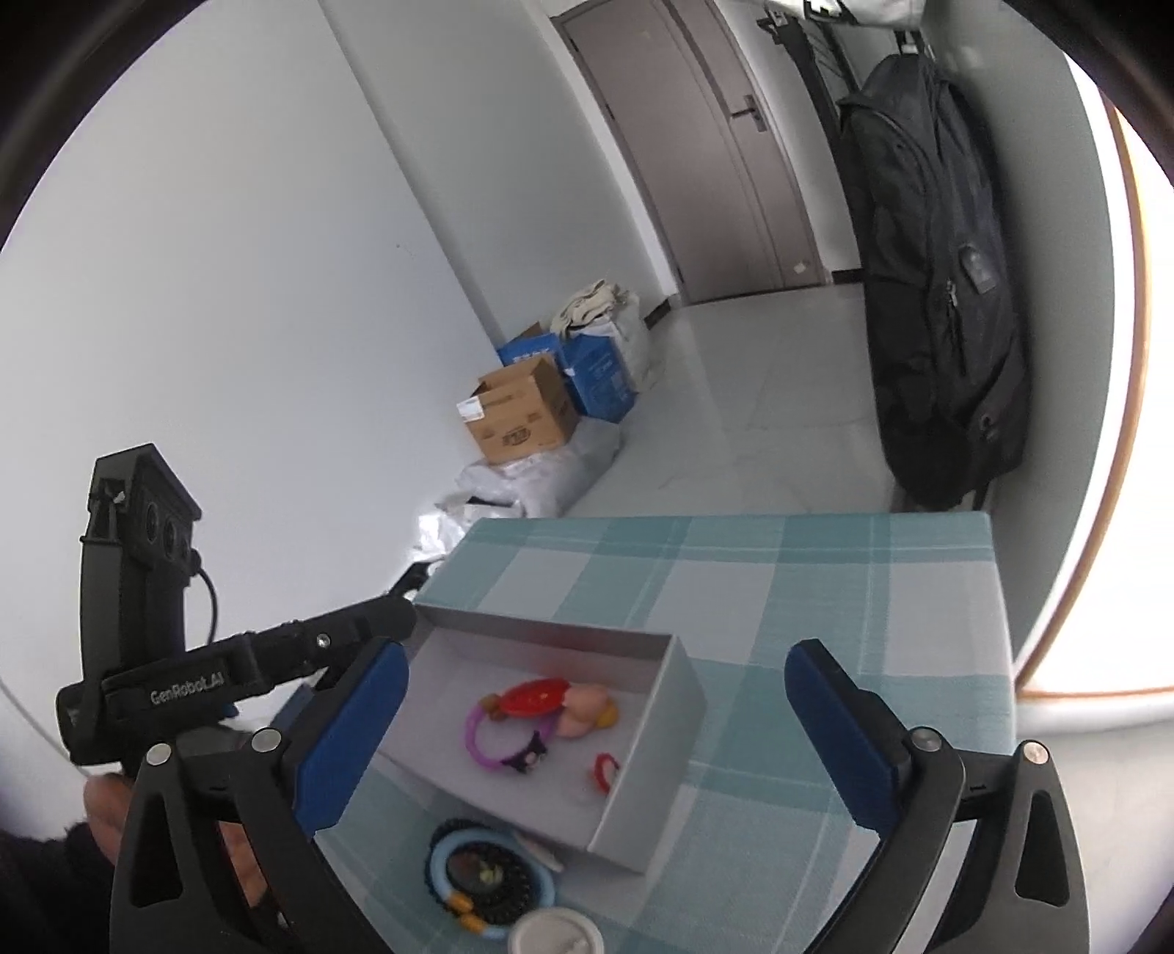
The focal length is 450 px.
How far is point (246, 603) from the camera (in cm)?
78.3
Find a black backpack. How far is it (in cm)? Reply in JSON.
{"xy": [947, 349], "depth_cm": 27.5}
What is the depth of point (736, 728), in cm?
19.2
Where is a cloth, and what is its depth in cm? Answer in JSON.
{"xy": [760, 853], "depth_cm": 13.8}
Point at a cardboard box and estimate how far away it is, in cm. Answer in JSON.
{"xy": [519, 412], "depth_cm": 116.5}
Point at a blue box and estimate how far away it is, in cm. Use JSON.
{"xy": [588, 362], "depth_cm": 134.2}
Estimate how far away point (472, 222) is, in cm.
126.7
